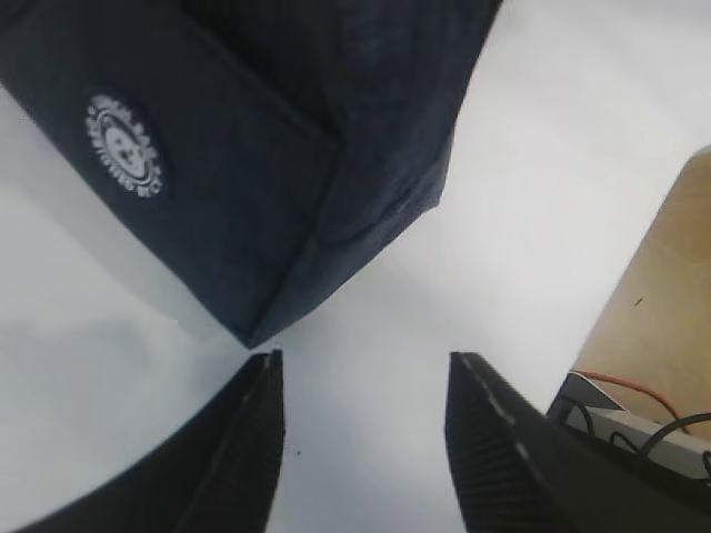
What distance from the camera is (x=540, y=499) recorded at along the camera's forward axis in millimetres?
67

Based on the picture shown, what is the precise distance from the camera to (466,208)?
12.39 inches

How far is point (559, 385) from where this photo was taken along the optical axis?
0.295 metres

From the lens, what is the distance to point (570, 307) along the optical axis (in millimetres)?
306

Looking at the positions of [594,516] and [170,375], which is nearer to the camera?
[594,516]

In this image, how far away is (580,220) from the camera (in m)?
0.322

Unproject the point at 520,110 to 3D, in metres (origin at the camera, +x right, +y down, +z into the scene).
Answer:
(0.101, -0.085, 0.337)

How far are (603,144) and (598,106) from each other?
0.087 feet

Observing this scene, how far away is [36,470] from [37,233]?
0.114 meters

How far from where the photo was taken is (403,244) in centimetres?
30.4

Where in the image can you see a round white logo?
(126, 146)

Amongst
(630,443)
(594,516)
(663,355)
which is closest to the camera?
(594,516)

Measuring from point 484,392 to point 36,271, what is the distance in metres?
0.258

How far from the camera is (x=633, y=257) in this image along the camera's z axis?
0.320m

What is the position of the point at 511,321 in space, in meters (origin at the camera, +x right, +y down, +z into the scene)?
(0.086, 0.040, 0.300)

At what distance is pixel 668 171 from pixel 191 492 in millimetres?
352

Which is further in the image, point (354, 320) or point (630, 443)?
point (630, 443)

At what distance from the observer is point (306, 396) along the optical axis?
0.276 m
